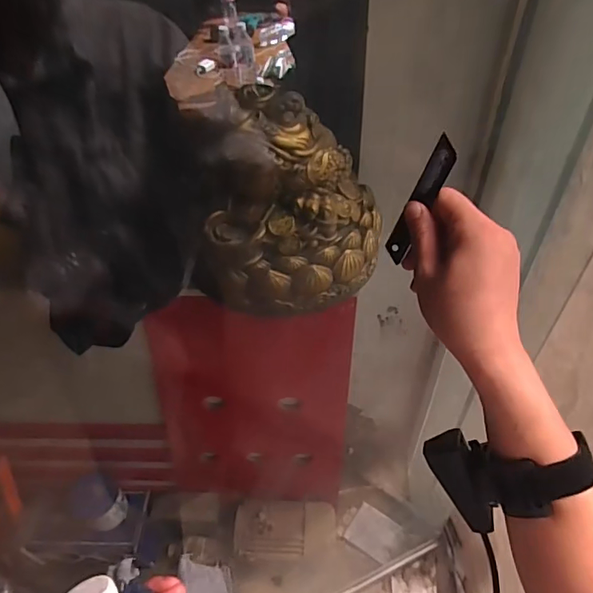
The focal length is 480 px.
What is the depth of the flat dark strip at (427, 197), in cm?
35.9
